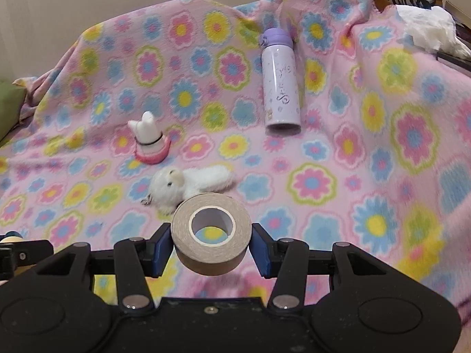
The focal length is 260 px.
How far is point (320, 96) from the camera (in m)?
0.396
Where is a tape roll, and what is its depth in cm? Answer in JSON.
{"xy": [205, 256], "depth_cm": 11.8}
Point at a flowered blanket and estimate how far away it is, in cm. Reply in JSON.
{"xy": [380, 171], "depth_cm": 25.8}
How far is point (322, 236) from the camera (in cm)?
24.6
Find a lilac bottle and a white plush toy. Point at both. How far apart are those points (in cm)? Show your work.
Lilac bottle: at (281, 95), depth ≈ 39.9 cm
White plush toy: at (172, 185), depth ≈ 31.7 cm
Offset in the image plane ≈ 21.5 cm
Depth offset = 39.9 − 31.7 = 8.2 cm
Total distance = √(offset in the image plane² + depth offset²) = √(21.5² + 8.2²) = 23.0 cm
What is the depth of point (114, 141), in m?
0.499
